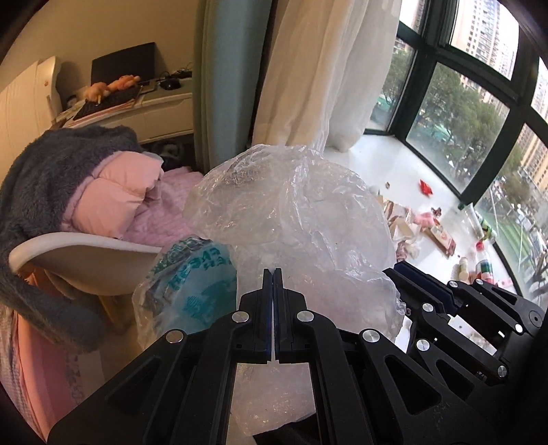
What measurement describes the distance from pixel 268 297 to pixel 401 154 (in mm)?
941

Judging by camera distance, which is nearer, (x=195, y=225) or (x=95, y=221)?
(x=195, y=225)

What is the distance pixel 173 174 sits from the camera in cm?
48.6

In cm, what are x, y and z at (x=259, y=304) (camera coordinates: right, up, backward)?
(-0.5, -3.6, -8.8)

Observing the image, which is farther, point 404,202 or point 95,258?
point 404,202

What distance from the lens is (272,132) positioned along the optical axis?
510mm

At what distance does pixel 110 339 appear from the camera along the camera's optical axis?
24.12 inches

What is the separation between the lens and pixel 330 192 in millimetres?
115

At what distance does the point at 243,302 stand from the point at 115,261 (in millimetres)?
316

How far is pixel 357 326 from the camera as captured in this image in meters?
0.10

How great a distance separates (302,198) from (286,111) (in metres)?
0.45

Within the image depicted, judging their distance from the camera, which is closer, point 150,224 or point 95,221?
point 95,221

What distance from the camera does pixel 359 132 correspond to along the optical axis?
609mm

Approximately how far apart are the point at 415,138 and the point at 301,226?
3.435 ft

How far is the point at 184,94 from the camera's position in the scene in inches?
20.28

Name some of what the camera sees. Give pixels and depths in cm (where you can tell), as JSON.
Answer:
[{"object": "big crumpled clear plastic bag", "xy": [298, 223]}, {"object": "lined trash bin", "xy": [192, 284], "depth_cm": 26.8}, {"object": "chair", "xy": [79, 249]}]

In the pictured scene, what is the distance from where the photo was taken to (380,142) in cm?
78.9

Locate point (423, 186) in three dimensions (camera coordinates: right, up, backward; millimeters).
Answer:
(540, 129, -603)
